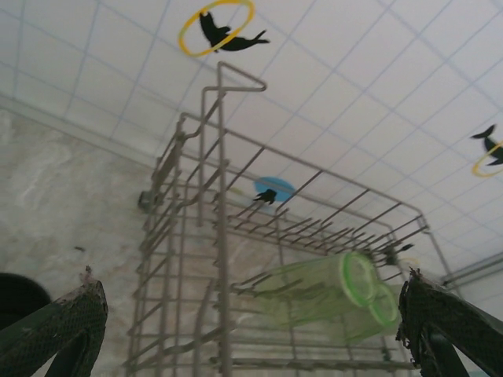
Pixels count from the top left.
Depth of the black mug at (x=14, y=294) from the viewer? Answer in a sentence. The picture puts the black mug at (x=14, y=294) at a depth of 26.5 cm.
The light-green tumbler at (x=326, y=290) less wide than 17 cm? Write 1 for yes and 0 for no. 1
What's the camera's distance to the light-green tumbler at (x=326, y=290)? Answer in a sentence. In camera coordinates, the light-green tumbler at (x=326, y=290) has a depth of 34.3 cm.
